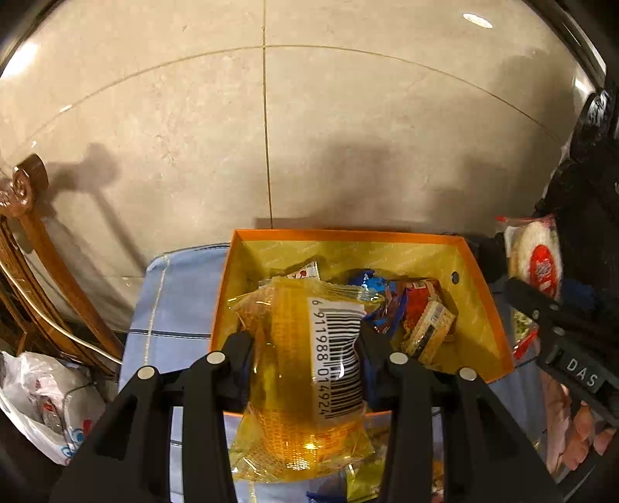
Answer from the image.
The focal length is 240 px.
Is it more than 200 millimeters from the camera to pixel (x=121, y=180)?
Yes.

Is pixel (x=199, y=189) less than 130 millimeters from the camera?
No.

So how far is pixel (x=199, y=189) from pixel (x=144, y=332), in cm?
23.6 centimeters.

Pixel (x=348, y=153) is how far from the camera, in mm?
265 millimeters.

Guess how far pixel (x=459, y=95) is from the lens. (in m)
0.189 meters.

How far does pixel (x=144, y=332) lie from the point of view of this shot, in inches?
11.7 inches.

